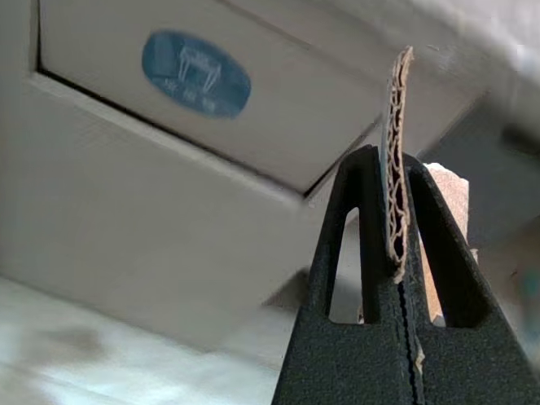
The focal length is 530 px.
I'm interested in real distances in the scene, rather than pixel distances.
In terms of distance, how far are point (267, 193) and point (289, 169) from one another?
4.2 centimetres

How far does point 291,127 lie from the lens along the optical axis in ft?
1.68

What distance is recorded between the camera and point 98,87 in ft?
1.80

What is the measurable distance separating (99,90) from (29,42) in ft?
0.25

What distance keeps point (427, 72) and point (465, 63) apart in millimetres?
60

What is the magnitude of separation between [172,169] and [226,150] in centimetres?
6.7

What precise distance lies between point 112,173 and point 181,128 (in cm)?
12.0

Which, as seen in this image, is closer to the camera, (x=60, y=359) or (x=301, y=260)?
(x=301, y=260)

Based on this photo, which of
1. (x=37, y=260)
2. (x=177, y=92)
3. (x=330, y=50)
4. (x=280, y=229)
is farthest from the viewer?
(x=37, y=260)

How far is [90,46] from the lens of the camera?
1.639 ft

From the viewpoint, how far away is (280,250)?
2.222 feet

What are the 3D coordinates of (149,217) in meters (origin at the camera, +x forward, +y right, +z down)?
(0.696, -0.150, 0.019)

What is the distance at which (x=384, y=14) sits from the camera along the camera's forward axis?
0.33 metres

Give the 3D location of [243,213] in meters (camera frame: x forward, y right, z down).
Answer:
(0.636, -0.030, 0.012)

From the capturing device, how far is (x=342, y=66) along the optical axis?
1.389ft

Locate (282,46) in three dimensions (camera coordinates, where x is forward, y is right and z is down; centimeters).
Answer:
(42.7, 1.0, -12.5)

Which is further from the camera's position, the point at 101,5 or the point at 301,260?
the point at 301,260

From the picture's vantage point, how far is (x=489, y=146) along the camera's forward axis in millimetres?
593

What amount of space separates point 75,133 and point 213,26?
239 mm

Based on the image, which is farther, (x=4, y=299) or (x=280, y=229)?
(x=4, y=299)

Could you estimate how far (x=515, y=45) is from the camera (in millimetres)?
334

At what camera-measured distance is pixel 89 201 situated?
0.70m

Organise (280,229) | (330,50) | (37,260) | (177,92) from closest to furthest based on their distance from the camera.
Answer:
(330,50), (177,92), (280,229), (37,260)
